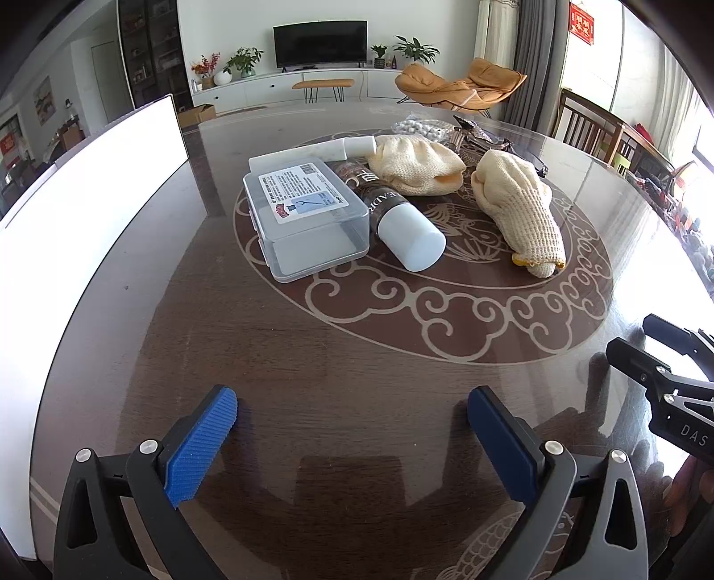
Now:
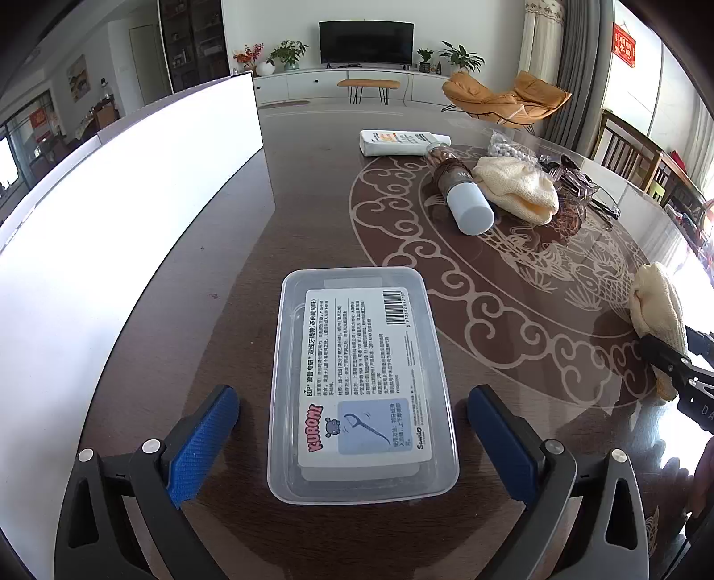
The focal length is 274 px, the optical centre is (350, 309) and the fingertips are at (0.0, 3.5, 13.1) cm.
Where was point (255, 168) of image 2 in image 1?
[180, 181]
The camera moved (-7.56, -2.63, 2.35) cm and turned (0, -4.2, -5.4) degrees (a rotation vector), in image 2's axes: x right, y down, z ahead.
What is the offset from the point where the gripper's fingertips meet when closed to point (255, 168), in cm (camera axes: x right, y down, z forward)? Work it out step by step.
Match in image 1: (180, 181)
Lens distortion: too large to triangulate
Depth by eye ≈ 23.8 cm
Right of the camera ≈ -9.6 cm
Down from the camera ≈ -14.1 cm
From the fingertips = (right, down, depth) - fingertips = (-9.6, -14.1, 23.8) - (0.0, 3.5, 13.1) = (-9.6, -17.6, 10.7) cm
Is that point where the fingertips would close? no
